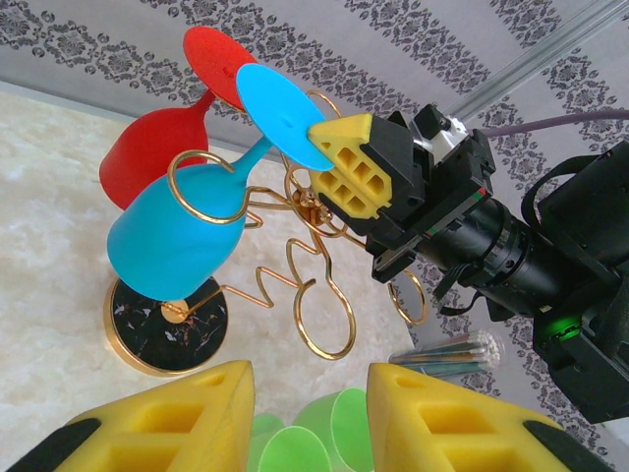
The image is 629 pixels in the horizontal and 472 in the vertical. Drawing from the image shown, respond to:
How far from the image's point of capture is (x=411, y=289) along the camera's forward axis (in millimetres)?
909

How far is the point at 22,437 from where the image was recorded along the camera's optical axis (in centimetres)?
34.9

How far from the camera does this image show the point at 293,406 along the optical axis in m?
0.56

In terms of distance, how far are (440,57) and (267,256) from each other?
1.553ft

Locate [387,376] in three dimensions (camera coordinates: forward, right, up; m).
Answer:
(0.081, 0.017, -0.029)

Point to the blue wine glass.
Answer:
(172, 236)

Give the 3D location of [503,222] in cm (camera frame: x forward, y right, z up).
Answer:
(24.1, 12.3, 1.0)

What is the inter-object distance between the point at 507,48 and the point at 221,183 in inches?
28.07

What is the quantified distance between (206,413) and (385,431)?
0.112 ft

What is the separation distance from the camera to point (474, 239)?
23.5 cm

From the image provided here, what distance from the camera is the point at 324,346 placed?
2.135 feet

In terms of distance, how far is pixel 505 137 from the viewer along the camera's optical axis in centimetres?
78.5

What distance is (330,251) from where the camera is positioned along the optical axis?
30.67 inches

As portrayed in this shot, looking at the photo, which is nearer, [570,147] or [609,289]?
[609,289]

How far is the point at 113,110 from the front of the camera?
1.964 ft

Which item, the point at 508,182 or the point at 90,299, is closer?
the point at 90,299

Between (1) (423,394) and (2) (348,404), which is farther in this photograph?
(2) (348,404)

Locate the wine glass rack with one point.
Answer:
[319, 300]

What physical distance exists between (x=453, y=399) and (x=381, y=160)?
161 millimetres
